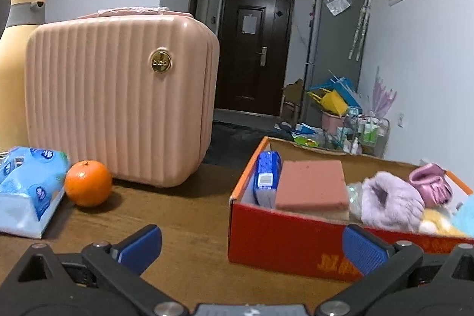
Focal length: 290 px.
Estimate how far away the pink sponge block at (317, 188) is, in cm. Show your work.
True size ≈ 7.0 cm
Edges: (278, 184), (346, 191)
Size in the image = √((346 - 278)² + (191 - 184)²) = 68 px
Depth = focal length · true size / size in the image = 290 · 7.0 / 68 = 29.9 cm
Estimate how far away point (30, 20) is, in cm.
34.9
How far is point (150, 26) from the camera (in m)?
0.298
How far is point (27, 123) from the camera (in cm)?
35.0
